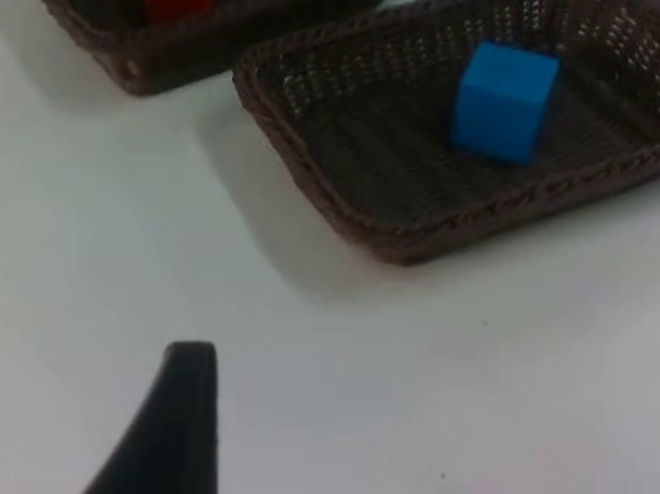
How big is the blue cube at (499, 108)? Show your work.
Real size ≈ 6.8 cm
Edges: (486, 155), (517, 50)
Size in pixels = √((517 - 486)² + (155 - 50)²) = 109 px
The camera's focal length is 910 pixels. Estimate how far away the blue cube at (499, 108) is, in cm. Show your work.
Depth = focal length · real size / size in pixels = 910 · 6.8 / 109 = 56.8 cm
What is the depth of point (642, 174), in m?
0.518
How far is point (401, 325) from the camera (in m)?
0.508
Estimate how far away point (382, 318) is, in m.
0.512
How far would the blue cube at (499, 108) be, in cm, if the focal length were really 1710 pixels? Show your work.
Depth = focal length · real size / size in pixels = 1710 · 6.8 / 109 = 106.7 cm
